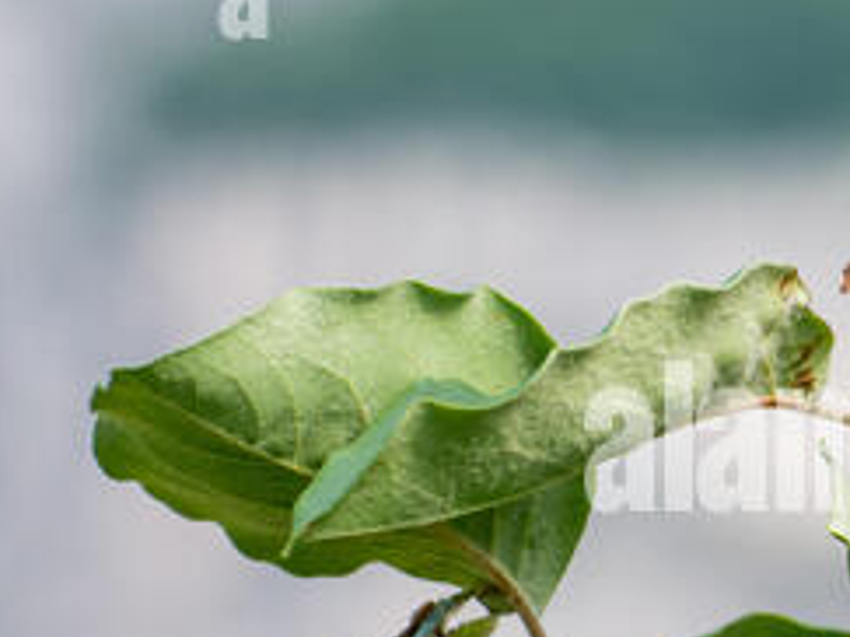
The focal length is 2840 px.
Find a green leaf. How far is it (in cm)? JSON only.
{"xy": [568, 407], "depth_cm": 33.6}
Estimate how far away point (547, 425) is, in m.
0.337
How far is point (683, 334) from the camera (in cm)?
34.4
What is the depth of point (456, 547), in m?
0.367
